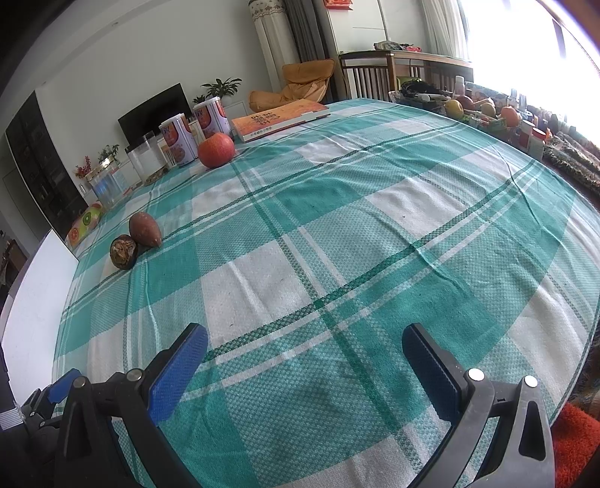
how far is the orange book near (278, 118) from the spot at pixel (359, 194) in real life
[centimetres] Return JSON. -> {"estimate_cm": 34.4}
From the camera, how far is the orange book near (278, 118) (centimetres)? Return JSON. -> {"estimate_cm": 44.1}
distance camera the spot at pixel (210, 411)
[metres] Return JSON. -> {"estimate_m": 0.111}
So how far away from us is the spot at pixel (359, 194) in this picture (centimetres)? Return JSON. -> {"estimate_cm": 22.4}
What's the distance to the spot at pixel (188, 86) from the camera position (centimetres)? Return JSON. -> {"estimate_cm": 188.5}
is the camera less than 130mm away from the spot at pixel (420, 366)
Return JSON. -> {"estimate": true}
